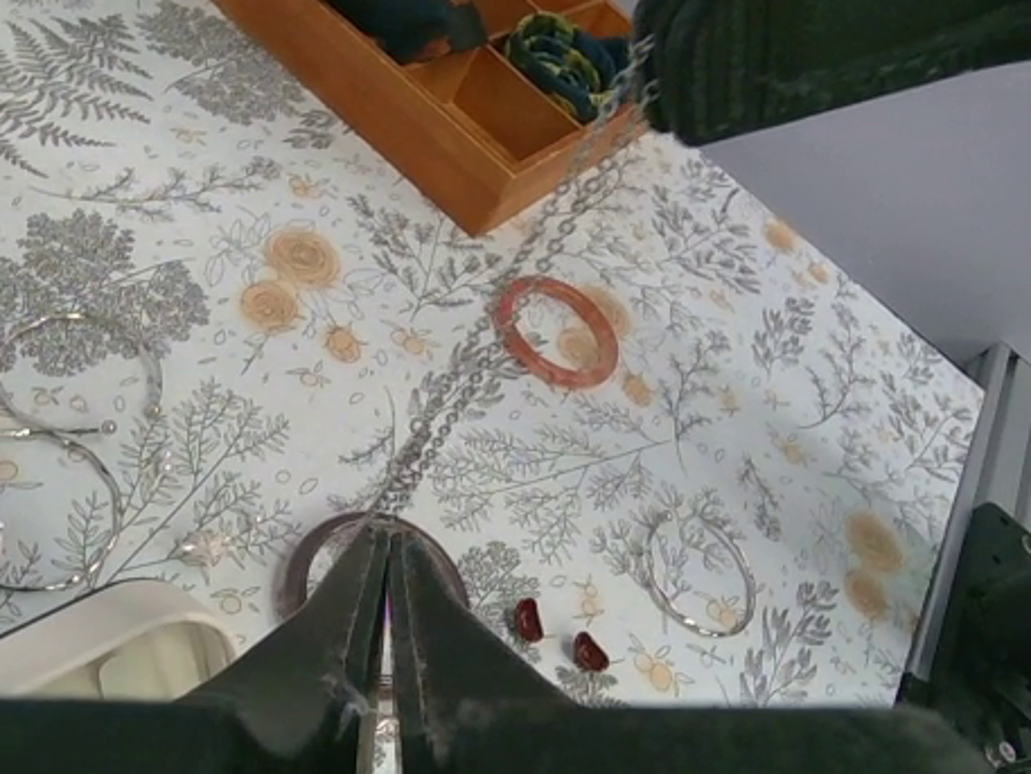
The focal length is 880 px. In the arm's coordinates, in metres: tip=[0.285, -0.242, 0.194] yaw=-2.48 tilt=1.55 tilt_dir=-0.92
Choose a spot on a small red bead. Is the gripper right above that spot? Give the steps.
Small red bead: at (524, 614)
Spot straight below the gripper: (375, 550)
Error right in the image ~ 0.134 m
Error up in the image ~ 0.094 m, ignoring height (the point only appears below the landing spot because of the viewpoint)
Image right, in the arm's axes = (cos(yaw), sin(yaw)) = (cos(-2.48), sin(-2.48)) = (-0.789, -0.614)
Image up, in the arm's axes = (-sin(yaw), cos(yaw)) = (0.614, -0.789)
Move = error right * image right + error up * image up = 0.134 * (-0.789, -0.614) + 0.094 * (0.614, -0.789) = (-0.048, -0.156) m
New position = tip + move = (0.285, -0.242) + (-0.048, -0.156) = (0.237, -0.398) m
Distance to move = sqrt((-0.048)**2 + (-0.156)**2) = 0.163 m
Lined up (within 0.02 m)? 0.163 >= 0.02, so no
